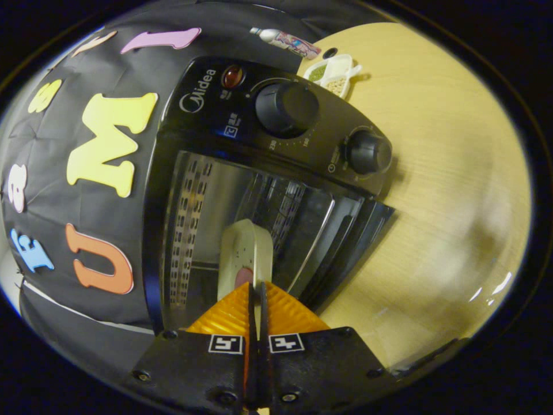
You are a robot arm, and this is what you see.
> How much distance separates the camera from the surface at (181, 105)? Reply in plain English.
The z-distance from the camera to the surface at (181, 105) is 6.9 centimetres.
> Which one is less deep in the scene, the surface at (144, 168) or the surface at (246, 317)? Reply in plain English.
Weighing the surface at (144, 168) against the surface at (246, 317) for camera distance, the nearer is the surface at (246, 317).
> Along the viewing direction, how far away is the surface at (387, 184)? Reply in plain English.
The scene depth at the surface at (387, 184) is 17.3 centimetres.
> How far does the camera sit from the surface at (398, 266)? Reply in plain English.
The camera is separated from the surface at (398, 266) by 14.4 centimetres.
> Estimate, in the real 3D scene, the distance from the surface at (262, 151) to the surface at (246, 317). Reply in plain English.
The actual distance between the surface at (262, 151) and the surface at (246, 317) is close to 10.7 centimetres.
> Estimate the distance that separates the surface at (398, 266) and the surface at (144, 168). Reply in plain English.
A straight line from the surface at (398, 266) to the surface at (144, 168) would be 62.6 centimetres long.
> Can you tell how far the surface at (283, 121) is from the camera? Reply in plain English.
Relative to the camera, the surface at (283, 121) sits at a depth of 8.4 centimetres.
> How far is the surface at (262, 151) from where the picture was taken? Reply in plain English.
In camera coordinates, the surface at (262, 151) has a depth of 9.8 centimetres.
